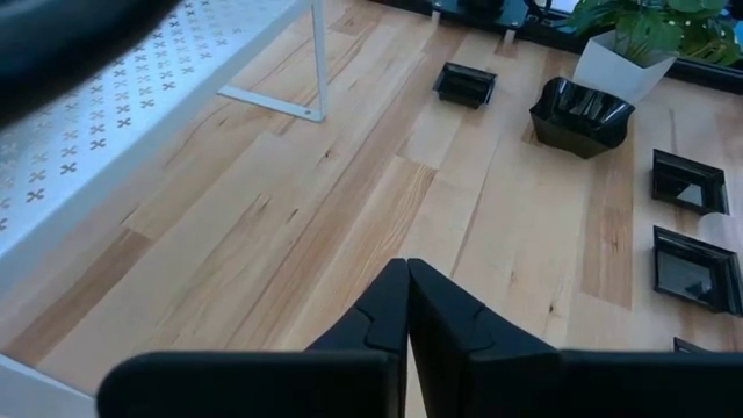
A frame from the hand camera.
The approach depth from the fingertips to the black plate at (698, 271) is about 0.170 metres.
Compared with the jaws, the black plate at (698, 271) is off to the right.
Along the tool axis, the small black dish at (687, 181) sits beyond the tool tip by 0.249 metres.
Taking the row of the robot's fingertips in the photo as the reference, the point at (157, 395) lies below it.
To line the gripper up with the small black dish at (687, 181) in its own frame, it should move 0.289 metres to the right and 0.038 metres down.
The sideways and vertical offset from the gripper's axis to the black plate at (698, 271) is 0.250 metres to the right and 0.091 metres down.
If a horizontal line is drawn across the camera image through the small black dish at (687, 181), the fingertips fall below it.
